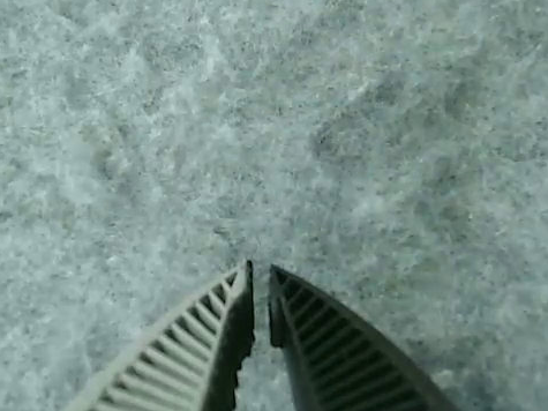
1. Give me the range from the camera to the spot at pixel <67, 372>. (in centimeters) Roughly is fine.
It's about 14 centimeters away.
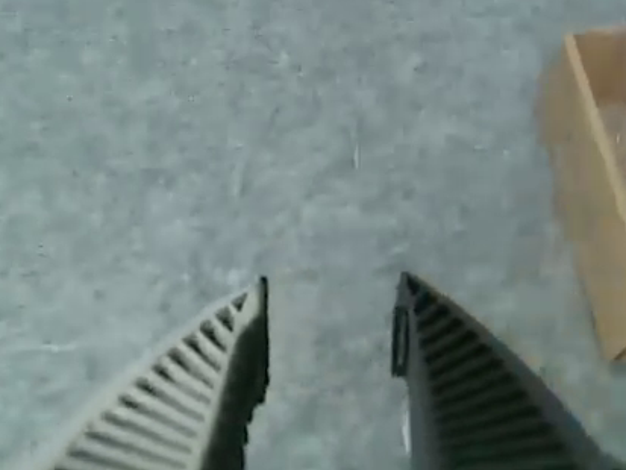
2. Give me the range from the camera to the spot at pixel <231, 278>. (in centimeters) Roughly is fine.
It's about 28 centimeters away.
